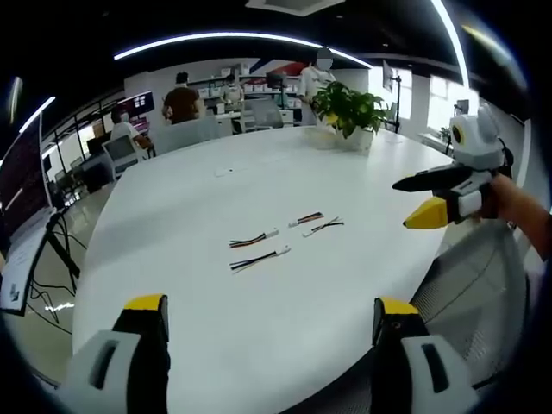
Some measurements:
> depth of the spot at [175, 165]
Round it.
About 70 centimeters.
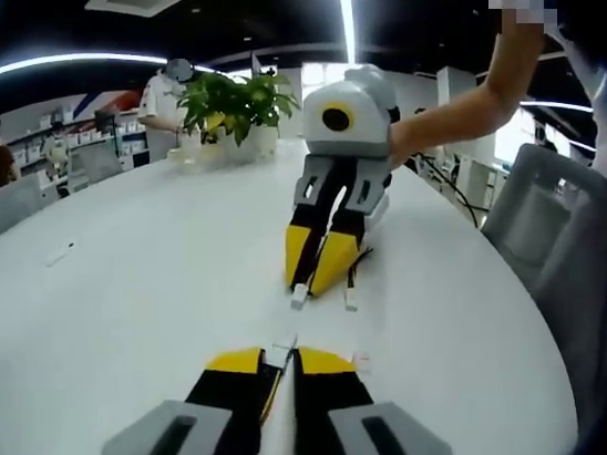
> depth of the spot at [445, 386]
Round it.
About 9 centimeters.
